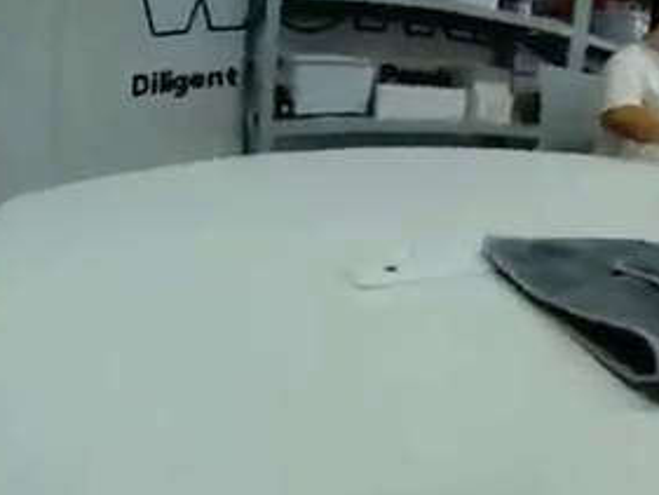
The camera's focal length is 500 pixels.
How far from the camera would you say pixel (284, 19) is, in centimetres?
238.7
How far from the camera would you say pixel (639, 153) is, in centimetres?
122.2
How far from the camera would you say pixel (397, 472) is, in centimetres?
17.1
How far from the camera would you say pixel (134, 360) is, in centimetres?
25.7
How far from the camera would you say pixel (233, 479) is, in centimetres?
17.1
